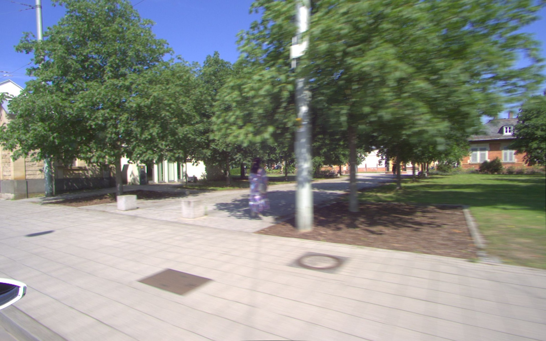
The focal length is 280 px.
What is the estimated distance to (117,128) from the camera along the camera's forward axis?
11.6 metres

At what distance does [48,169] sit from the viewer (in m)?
16.1

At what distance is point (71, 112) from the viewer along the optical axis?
10866 millimetres

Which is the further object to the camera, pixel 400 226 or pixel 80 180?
pixel 80 180

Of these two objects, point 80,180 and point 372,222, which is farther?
point 80,180

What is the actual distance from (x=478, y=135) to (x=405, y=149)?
148ft

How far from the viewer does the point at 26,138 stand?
1129 cm

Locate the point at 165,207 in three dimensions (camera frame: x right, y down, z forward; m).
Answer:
(-3.98, 1.14, 10.30)

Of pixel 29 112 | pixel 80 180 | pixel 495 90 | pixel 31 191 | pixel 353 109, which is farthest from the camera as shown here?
pixel 80 180

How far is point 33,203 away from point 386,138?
15.2 metres

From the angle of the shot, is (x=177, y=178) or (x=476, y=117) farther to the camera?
(x=177, y=178)

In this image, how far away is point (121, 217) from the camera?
28.3ft

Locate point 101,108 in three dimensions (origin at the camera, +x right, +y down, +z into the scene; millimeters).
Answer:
(-7292, -2748, 11857)

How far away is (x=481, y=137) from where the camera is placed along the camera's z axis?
40.2 metres

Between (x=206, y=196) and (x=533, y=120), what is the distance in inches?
1434

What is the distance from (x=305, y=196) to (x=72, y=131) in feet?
35.7

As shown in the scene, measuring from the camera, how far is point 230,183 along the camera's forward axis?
82.5ft

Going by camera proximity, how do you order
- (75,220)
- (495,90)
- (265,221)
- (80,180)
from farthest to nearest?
(80,180)
(75,220)
(265,221)
(495,90)

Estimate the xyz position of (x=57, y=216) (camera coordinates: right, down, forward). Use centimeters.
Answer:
(-687, 126, 887)

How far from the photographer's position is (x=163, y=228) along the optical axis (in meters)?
6.83

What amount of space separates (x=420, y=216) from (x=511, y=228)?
7.56ft

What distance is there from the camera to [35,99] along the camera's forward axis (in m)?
10.7

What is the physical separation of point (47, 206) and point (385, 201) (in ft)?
44.3
